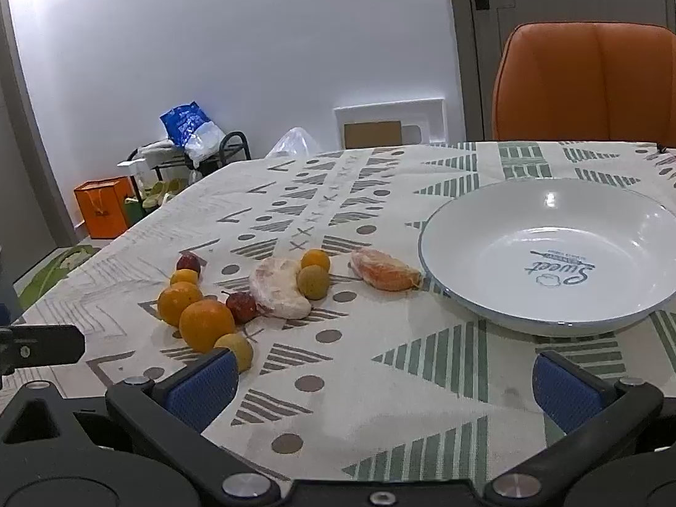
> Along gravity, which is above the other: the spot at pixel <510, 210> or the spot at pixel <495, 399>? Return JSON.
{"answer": "spot at pixel <510, 210>"}
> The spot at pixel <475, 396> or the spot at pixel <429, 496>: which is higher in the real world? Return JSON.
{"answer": "spot at pixel <429, 496>"}
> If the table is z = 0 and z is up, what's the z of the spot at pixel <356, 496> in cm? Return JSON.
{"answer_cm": 14.5}
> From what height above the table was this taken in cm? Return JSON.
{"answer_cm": 20.1}
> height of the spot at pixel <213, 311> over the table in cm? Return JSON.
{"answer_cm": 2.9}
